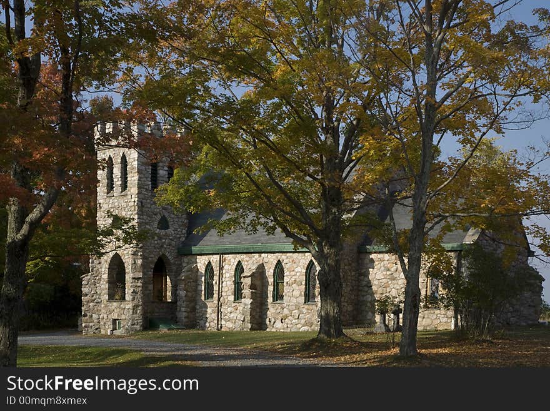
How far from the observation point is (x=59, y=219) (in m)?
21.9

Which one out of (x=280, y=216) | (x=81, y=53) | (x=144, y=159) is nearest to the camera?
(x=81, y=53)

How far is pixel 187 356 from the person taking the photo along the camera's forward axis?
758 inches

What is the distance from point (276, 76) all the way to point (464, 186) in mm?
6015

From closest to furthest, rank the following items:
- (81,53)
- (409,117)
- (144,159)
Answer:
(81,53) → (409,117) → (144,159)

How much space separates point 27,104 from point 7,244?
124 inches

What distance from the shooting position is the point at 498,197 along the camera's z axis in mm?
17141

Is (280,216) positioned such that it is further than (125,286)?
No

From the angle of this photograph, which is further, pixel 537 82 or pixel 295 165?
pixel 295 165

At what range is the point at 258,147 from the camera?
780 inches

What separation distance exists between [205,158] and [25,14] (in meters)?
7.75

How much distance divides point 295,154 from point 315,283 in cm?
1015

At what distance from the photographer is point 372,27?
56.5 feet

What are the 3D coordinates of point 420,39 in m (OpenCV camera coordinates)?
(3.84, -4.38, 18.16)

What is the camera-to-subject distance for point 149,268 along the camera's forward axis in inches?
1256

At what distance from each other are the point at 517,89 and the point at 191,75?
8.17m

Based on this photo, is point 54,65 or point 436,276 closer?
point 54,65

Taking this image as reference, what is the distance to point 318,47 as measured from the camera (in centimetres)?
2038

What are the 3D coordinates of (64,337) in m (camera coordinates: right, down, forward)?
(-9.48, 5.93, 30.84)

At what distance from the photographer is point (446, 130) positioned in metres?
18.3

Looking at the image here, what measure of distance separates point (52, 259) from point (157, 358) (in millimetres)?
10700

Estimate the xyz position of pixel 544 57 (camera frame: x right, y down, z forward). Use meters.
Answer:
(6.33, -3.48, 16.11)

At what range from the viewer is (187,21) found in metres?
16.8
